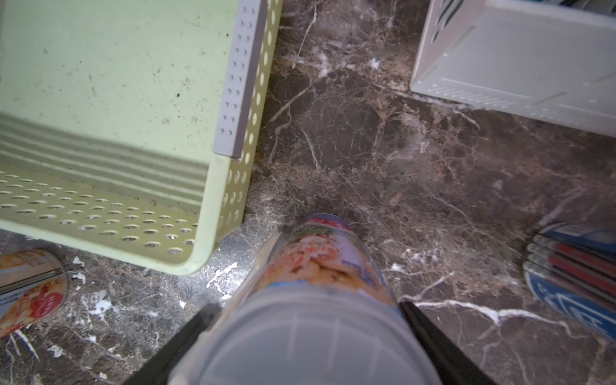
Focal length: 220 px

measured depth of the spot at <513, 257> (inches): 7.1
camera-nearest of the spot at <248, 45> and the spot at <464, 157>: spot at <248, 45>
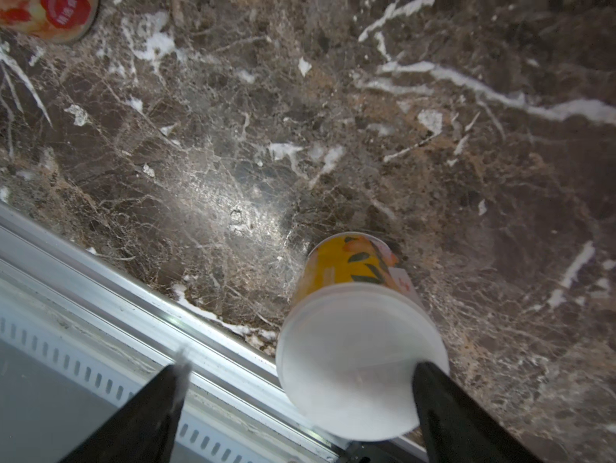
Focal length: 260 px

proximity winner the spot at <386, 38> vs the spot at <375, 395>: spot at <375, 395>
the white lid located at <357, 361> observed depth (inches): 3.9
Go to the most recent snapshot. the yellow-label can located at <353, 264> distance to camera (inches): 4.5
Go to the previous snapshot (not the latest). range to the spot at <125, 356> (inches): 8.5
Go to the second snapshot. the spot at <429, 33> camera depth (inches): 5.1
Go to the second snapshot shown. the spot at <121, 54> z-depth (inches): 5.9
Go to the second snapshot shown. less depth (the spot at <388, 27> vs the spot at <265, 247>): spot at <388, 27>
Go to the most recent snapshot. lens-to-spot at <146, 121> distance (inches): 6.2
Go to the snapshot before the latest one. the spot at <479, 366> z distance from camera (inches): 7.4
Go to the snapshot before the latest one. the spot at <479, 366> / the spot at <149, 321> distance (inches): 12.1
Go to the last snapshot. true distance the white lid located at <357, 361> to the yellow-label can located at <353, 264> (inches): 1.4
